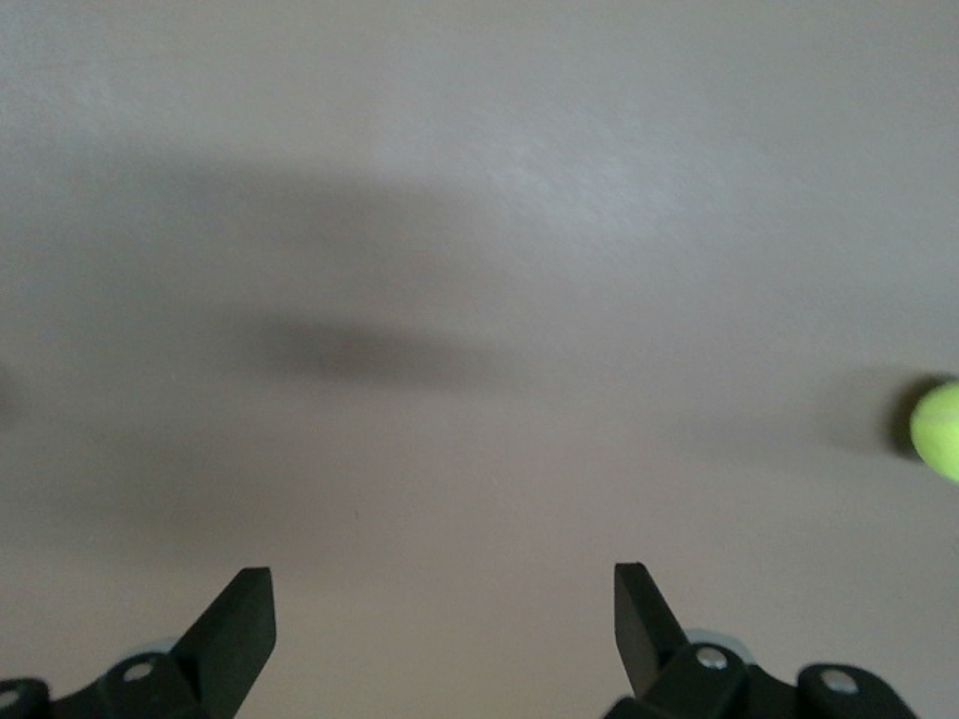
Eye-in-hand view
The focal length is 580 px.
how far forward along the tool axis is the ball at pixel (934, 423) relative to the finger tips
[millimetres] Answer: 196
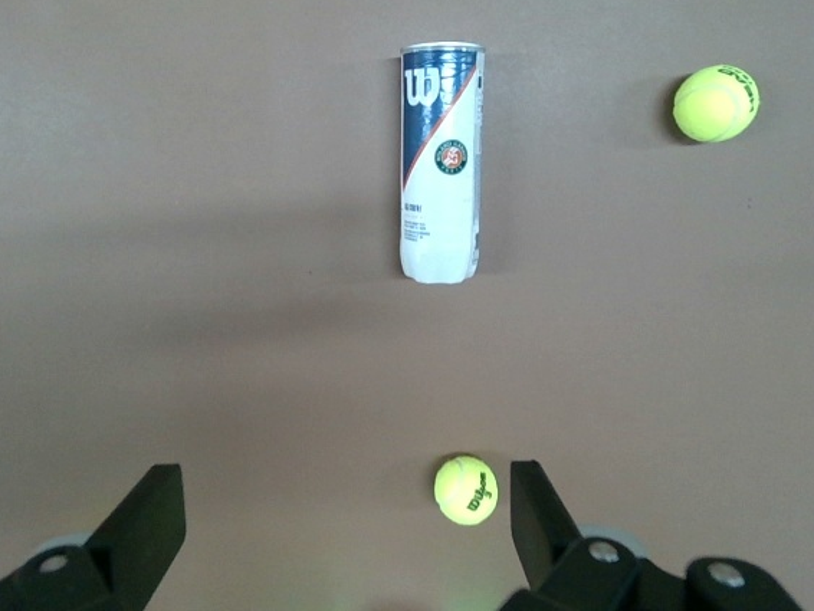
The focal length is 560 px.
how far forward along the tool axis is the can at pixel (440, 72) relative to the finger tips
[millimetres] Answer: 324
